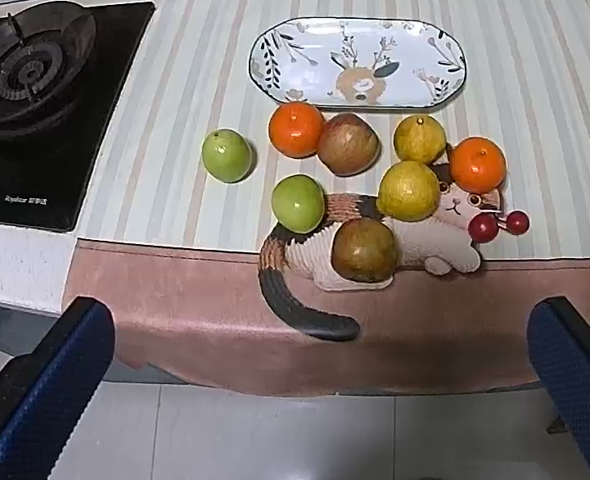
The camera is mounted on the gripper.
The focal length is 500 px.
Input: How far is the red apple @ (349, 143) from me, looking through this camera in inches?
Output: 20.1 in
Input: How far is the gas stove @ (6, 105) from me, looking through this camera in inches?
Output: 24.5 in
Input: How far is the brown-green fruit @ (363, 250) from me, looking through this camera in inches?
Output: 18.0 in
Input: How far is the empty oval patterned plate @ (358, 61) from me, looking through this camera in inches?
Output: 24.4 in
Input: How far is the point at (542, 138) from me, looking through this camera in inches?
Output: 21.9 in
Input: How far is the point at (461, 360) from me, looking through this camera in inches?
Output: 20.1 in
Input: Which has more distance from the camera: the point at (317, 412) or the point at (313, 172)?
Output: the point at (317, 412)
